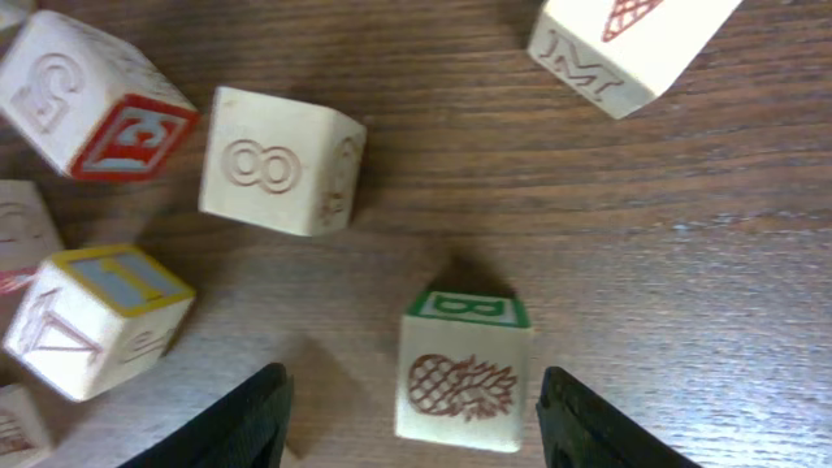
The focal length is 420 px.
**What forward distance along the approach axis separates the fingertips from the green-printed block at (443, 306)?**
Around 0.8 inches forward.

